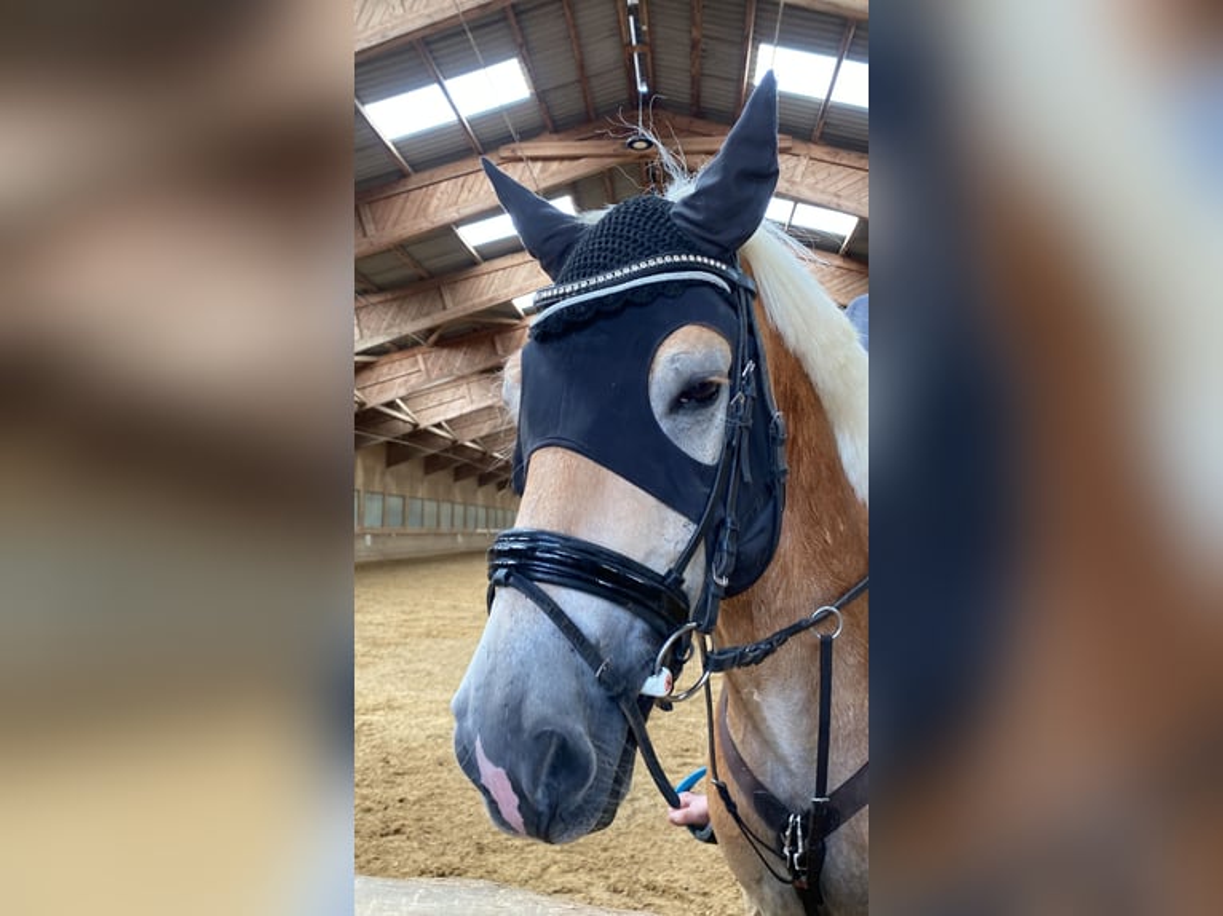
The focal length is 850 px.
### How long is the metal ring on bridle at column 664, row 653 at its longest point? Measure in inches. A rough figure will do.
3 in.

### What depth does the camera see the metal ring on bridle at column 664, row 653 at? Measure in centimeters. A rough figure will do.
I'd estimate 85 cm.

